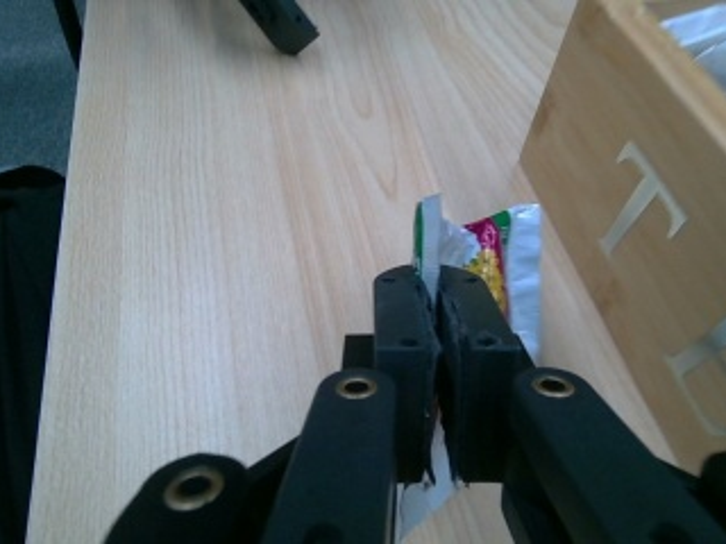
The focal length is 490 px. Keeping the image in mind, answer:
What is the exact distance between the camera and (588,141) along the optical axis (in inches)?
6.31

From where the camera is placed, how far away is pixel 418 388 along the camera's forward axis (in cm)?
7.6

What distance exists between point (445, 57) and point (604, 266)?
0.469 feet

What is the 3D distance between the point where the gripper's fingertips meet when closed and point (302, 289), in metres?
0.071

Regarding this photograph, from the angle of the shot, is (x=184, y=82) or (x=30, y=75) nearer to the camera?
(x=184, y=82)

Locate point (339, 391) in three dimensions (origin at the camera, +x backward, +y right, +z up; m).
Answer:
(-0.069, -0.003, -0.017)

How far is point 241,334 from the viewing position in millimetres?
164

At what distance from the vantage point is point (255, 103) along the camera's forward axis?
228mm

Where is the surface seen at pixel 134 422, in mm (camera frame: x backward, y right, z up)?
(-149, -67, -45)

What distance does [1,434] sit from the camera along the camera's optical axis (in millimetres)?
205

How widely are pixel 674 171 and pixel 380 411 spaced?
110 mm

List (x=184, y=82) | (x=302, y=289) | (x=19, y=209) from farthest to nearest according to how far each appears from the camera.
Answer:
(x=19, y=209)
(x=184, y=82)
(x=302, y=289)

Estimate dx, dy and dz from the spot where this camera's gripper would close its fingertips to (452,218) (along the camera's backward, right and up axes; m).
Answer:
(-0.080, 0.021, 0.027)

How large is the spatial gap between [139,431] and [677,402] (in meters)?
0.157

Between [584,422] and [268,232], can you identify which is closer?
[584,422]

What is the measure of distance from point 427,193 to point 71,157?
0.482ft

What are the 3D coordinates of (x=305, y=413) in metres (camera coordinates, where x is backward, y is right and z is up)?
(-0.150, -0.017, -0.043)

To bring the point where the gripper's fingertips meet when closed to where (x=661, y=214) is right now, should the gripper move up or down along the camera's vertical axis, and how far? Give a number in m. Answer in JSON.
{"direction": "up", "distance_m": 0.023}

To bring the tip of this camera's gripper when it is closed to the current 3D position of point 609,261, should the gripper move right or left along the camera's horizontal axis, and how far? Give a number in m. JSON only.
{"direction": "right", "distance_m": 0.068}

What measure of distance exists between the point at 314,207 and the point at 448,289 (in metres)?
0.106

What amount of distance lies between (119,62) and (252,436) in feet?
0.648

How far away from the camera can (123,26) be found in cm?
25.9

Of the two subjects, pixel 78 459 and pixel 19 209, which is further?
pixel 19 209

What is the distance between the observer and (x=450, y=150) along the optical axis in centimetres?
21.2

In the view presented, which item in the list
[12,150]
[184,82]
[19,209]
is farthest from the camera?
[12,150]

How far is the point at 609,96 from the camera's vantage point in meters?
0.146

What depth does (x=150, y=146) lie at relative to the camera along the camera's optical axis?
0.694 ft
